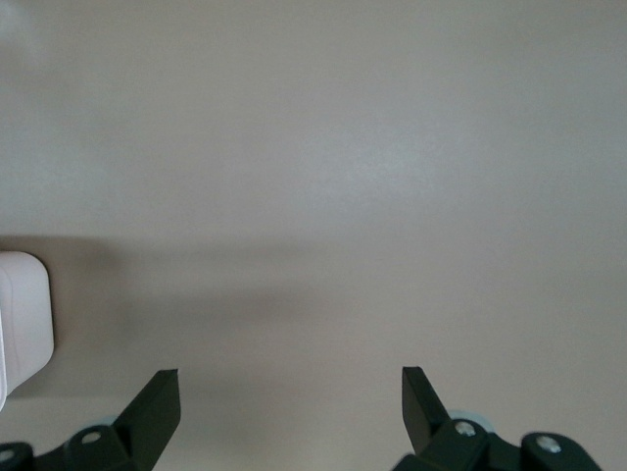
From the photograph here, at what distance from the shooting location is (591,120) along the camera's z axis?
1.904 feet

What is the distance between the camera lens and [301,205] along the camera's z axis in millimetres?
594

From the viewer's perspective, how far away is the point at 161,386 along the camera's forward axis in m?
0.134

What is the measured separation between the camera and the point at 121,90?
1.890ft

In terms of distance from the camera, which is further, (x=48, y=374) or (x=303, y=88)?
(x=48, y=374)

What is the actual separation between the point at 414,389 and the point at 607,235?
64.0cm

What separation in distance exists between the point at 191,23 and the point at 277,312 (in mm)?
463

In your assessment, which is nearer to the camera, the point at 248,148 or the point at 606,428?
the point at 248,148

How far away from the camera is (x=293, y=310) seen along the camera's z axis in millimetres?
611

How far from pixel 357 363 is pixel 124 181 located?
18.53 inches

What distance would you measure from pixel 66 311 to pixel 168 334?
6.70 inches

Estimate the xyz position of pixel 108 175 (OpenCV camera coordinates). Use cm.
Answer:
(-32.4, -9.7, 58.9)

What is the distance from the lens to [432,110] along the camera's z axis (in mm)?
580

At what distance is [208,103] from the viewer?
0.579 metres

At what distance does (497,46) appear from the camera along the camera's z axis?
0.570 m

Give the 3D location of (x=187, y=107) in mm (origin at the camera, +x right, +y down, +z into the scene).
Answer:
(-197, -199, 579)

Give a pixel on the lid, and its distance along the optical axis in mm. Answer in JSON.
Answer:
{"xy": [22, 314], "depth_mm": 522}
